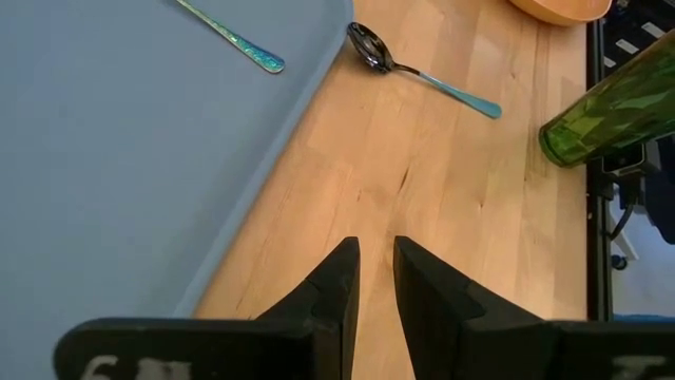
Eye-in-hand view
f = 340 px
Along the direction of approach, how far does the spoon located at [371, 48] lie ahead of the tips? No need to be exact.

~286mm.

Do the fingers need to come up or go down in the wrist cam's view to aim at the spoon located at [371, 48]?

Up.

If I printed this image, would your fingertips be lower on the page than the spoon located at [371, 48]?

Yes.

